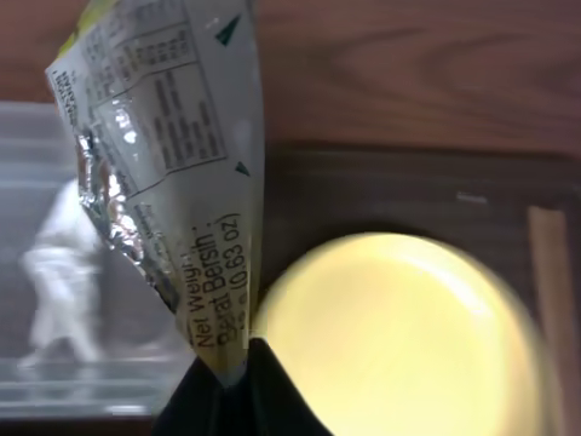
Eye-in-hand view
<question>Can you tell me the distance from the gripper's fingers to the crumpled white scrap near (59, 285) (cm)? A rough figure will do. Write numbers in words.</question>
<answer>Nineteen centimetres.</answer>
